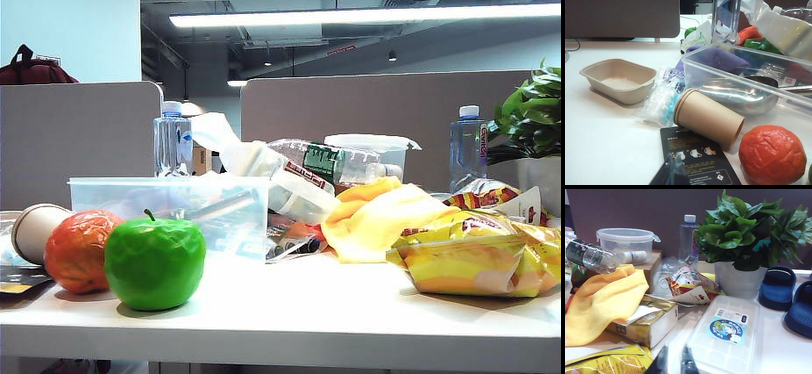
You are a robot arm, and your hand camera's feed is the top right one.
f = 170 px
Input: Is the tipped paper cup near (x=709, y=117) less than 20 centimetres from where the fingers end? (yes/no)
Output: Yes.
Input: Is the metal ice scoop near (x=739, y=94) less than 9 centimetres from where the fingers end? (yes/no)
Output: No.
